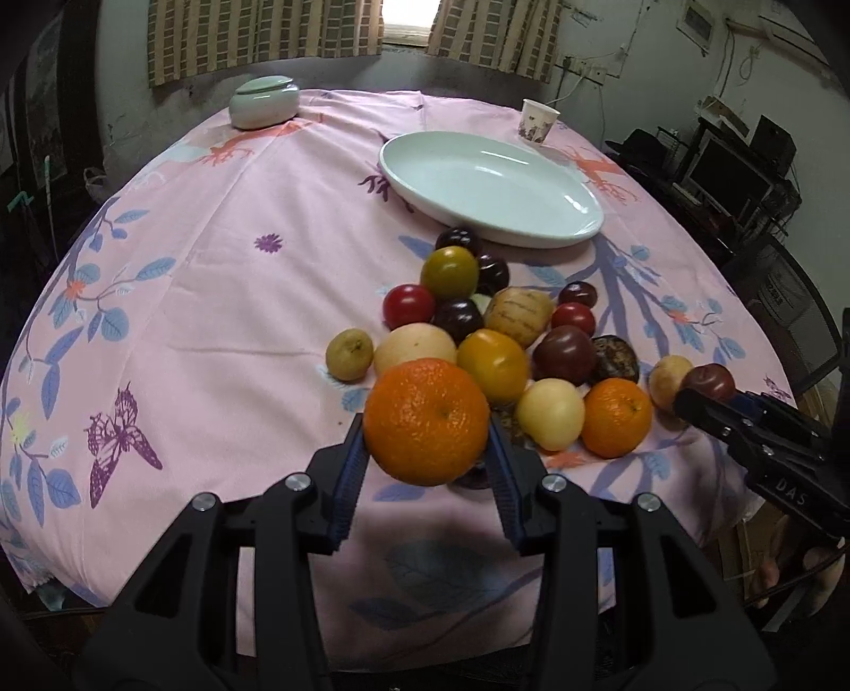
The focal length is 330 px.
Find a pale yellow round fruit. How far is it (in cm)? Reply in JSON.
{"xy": [411, 342], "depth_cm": 16.5}
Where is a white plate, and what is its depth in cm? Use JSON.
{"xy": [518, 197], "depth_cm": 34.2}
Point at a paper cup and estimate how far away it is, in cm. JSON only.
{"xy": [538, 118], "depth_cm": 47.0}
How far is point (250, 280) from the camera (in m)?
0.212
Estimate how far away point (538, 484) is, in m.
0.076
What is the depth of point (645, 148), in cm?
95.4
